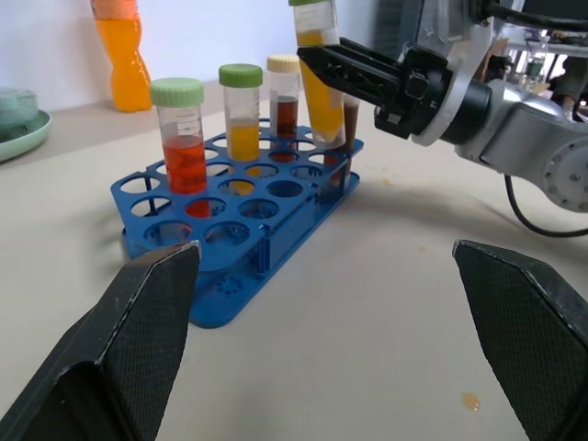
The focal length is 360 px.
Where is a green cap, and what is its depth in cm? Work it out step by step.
Pixel: (170, 92)
Edges: (150, 92), (203, 92)
Span in the image = 203 - 150 = 53 px
Real span ≈ 3.2 cm
Distance = focal length · real span / span in the image = 360 · 3.2 / 53 = 21.7 cm
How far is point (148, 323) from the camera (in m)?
0.07
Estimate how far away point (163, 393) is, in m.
0.07
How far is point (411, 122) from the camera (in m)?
0.27
